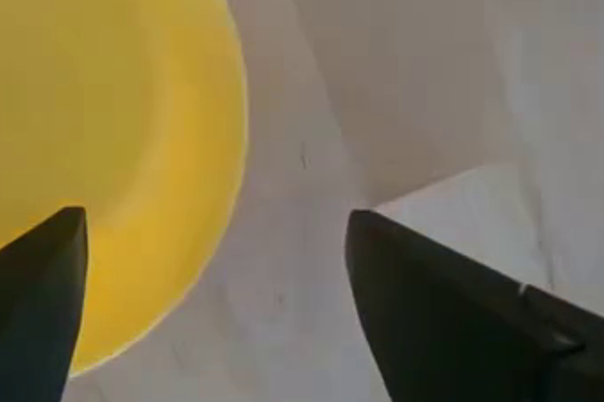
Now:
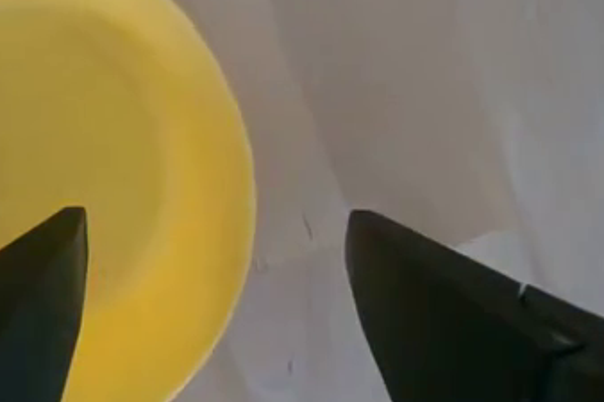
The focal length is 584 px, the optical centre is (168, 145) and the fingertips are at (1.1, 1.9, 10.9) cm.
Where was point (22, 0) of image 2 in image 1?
out of view
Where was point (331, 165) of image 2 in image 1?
[328, 97]
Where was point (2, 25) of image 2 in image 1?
out of view
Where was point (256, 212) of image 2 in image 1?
[249, 143]
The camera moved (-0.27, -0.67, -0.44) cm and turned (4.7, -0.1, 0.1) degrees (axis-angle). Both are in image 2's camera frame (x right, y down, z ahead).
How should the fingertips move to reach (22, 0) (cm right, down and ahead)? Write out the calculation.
Same point in image 1: out of view, so can't triangulate
Depth ≈ 13.7 cm
Right of the camera = (x - centre x) × depth / focal length = (22 - 168) × 13.7 / 584 = -3.4 cm
Down from the camera = (y - centre y) × depth / focal length = (0 - 145) × 13.7 / 584 = -3.4 cm
From the fingertips = (right, down, depth) - fingertips = (-3.4, -3.4, 13.7) - (1.1, 1.9, 10.9) = (-4.5, -5.3, 2.8) cm
Between the fingers? no
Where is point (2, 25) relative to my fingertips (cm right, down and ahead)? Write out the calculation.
Same point in image 1: out of view, so can't triangulate
Depth ≈ 14.1 cm
Right of the camera = (x - centre x) × depth / focal length = (2 - 168) × 14.1 / 584 = -4.0 cm
Down from the camera = (y - centre y) × depth / focal length = (25 - 145) × 14.1 / 584 = -2.9 cm
From the fingertips = (right, down, depth) - fingertips = (-4.0, -2.9, 14.1) - (1.1, 1.9, 10.9) = (-5.1, -4.8, 3.2) cm
Between the fingers? no
